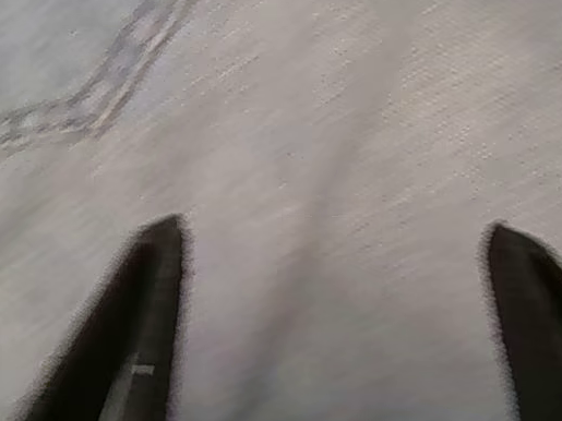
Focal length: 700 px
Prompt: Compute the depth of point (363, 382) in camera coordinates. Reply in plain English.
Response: That's 19.0 cm.

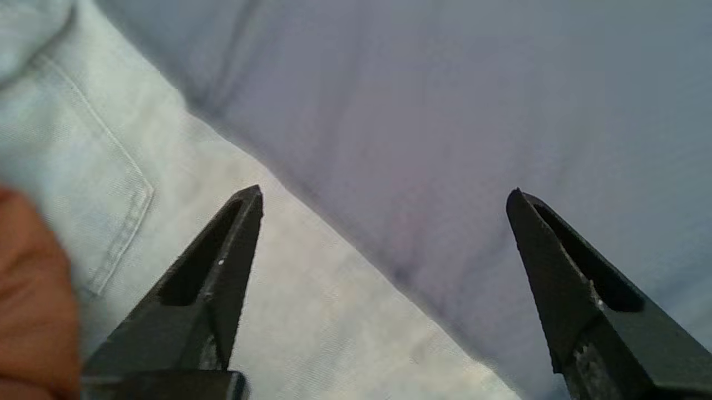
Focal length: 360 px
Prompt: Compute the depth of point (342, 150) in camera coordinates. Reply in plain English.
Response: That's 25.2 cm.

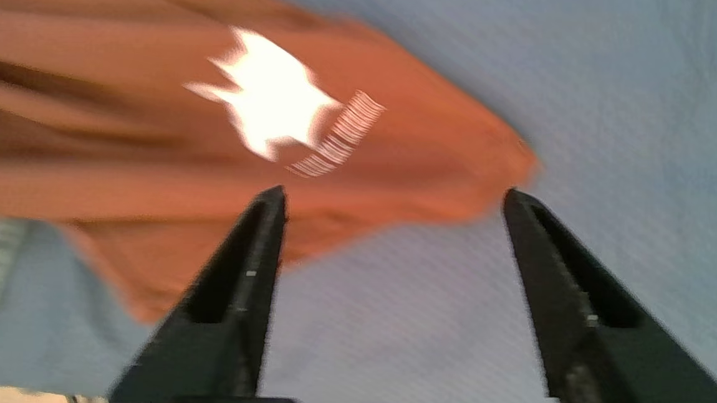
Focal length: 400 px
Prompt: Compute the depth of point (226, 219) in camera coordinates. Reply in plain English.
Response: That's 23.0 cm.

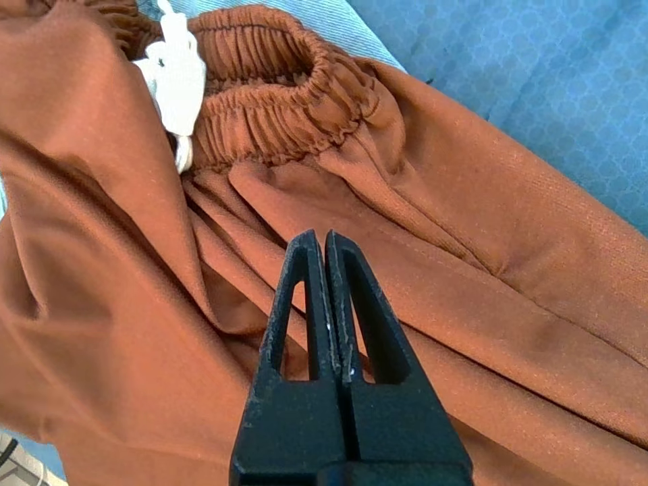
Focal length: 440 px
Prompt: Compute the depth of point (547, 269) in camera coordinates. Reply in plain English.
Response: That's 17.4 cm.

